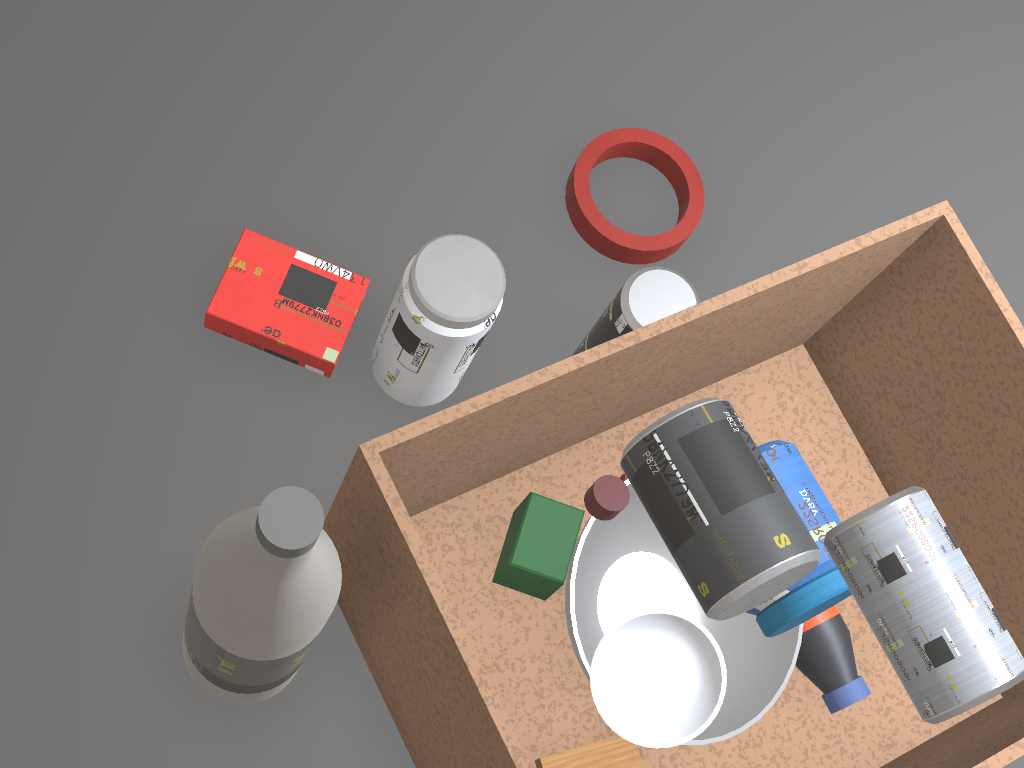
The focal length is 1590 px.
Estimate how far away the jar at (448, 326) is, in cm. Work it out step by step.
Physical span ≈ 6.1 cm
Opposite edges: (394, 296), (480, 344)
Span in pixels = √((480 - 394)² + (344 - 296)²) = 98 px
Depth = focal length · physical span / span in pixels = 1590 · 6.1 / 98 = 99.0 cm
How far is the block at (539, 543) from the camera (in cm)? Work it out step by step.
Physical span ≈ 6.5 cm
Opposite edges: (525, 592), (553, 500)
Span in pixels = √((553 - 525)² + (592 - 500)²) = 96 px
Depth = focal length · physical span / span in pixels = 1590 · 6.5 / 96 = 107.7 cm
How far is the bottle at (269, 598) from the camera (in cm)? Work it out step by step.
Physical span ≈ 7.3 cm
Opposite edges: (198, 557), (321, 628)
Span in pixels = √((321 - 198)² + (628 - 557)²) = 142 px
Depth = focal length · physical span / span in pixels = 1590 · 7.3 / 142 = 81.7 cm
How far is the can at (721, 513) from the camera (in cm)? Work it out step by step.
Physical span ≈ 12.0 cm
Opposite edges: (663, 416), (771, 597)
Span in pixels = √((771 - 663)² + (597 - 416)²) = 211 px
Depth = focal length · physical span / span in pixels = 1590 · 12.0 / 211 = 90.4 cm
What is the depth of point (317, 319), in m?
1.055
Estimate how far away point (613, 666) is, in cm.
95.9
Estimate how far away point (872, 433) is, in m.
1.124
